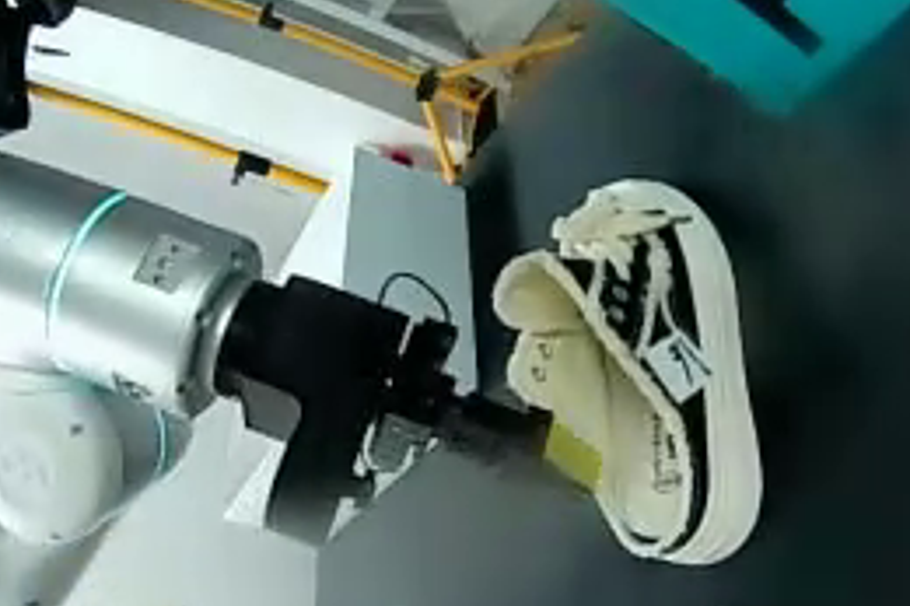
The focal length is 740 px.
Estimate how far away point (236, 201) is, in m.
2.135
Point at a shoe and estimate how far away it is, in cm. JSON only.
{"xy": [663, 376], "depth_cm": 37.2}
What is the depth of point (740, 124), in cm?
44.9
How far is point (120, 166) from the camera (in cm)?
198.7
